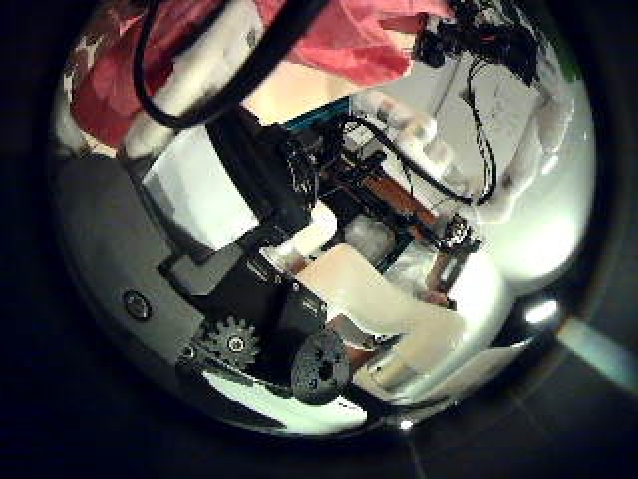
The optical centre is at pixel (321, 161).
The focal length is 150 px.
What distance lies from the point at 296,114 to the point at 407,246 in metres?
0.790

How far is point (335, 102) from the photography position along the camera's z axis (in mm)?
529

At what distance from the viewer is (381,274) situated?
1.818ft

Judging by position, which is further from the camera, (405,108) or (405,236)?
(405,236)

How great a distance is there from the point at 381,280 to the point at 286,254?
0.169m

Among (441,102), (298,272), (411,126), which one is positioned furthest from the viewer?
(441,102)

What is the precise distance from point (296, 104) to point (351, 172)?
226 mm

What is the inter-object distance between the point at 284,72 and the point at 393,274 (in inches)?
34.40

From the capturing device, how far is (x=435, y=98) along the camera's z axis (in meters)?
0.943

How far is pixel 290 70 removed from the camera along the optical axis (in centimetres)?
29.5

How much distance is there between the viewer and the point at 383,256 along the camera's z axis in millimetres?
647

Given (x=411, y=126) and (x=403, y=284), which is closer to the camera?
(x=411, y=126)

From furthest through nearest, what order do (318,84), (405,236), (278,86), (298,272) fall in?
(405,236) > (318,84) > (278,86) > (298,272)

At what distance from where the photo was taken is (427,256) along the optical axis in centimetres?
59.4

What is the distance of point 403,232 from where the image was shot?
687mm

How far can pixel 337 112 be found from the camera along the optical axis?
1.867ft

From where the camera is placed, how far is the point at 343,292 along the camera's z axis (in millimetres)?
181

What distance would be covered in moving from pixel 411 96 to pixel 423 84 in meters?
0.158

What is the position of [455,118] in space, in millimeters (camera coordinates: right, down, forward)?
(1038, -332, 889)

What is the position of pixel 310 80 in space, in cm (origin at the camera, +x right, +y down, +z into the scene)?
(-2.8, -20.0, 34.5)

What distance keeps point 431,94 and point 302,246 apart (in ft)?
4.367

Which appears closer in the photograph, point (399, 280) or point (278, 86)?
point (278, 86)

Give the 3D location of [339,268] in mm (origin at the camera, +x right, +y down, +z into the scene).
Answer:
(29, 167, 204)
